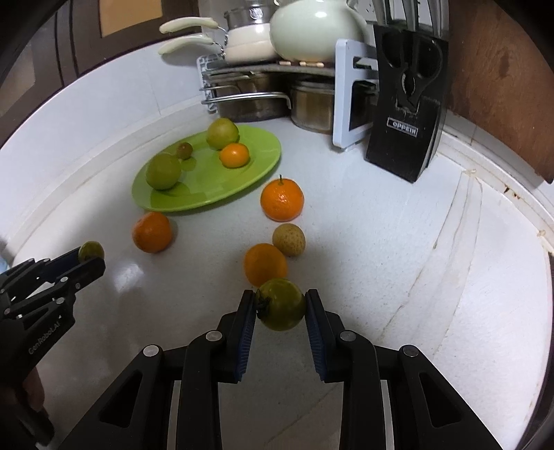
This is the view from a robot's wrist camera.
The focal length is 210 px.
Does the gap between the lens and the surface at (169, 332) exceed 60 millimeters? (Y/N) Answer: Y.
In this image, which is closer: the surface at (232, 61) or the surface at (321, 286)? Answer: The surface at (321, 286).
Could you check which is nearer to the camera, the surface at (299, 90) or the surface at (213, 209)? Answer: The surface at (213, 209).
Please tell me the depth of the surface at (446, 290) as seen from the camera. Answer: About 143 millimeters.
How far is the surface at (321, 286) from the surface at (169, 332)? Answer: About 126 millimeters.
